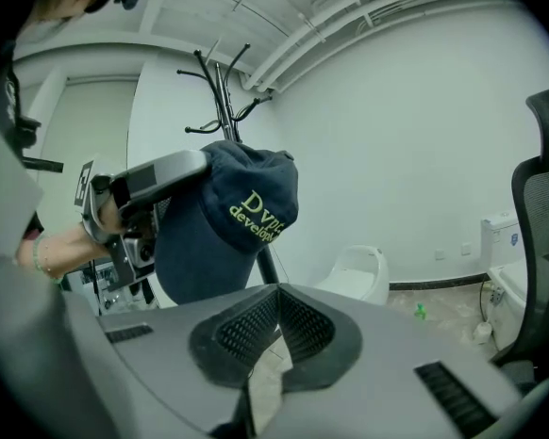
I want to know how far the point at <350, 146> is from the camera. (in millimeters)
1144 mm
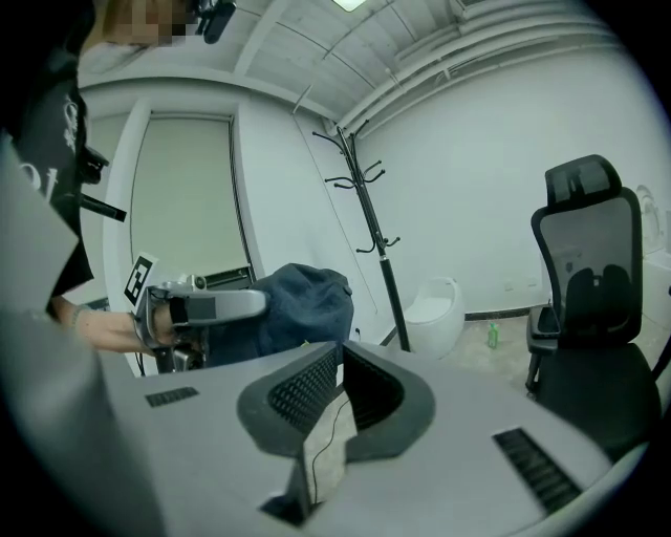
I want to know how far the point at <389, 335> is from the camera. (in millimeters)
1639 mm
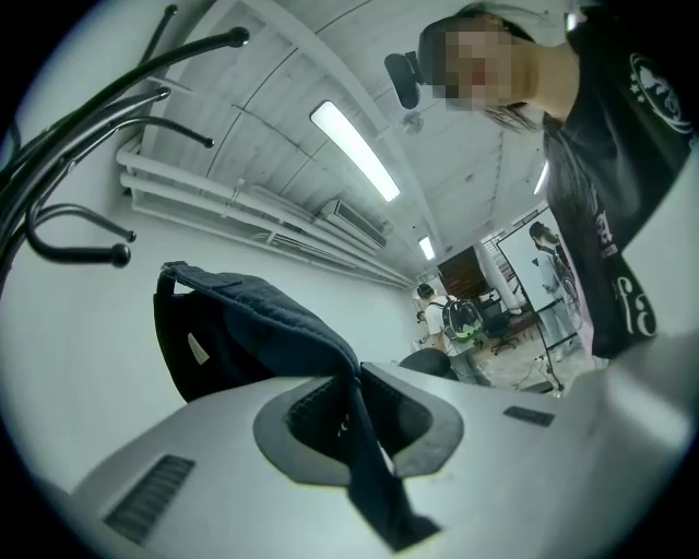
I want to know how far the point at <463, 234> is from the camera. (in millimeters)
3723 mm
